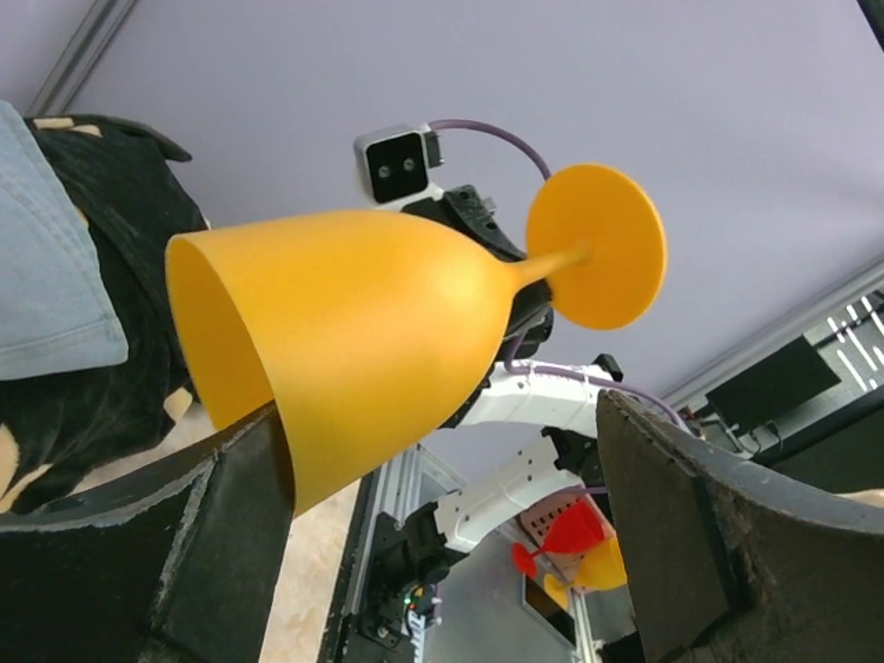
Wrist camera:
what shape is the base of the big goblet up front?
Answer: It's a flat round disc.
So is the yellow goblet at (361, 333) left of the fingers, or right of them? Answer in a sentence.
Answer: I'd say left.
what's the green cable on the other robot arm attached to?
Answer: The cable on that arm is purple, not green, and it runs to the small camera-like box near the gripper.
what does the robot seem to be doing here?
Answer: handling plastic goblets with two arms
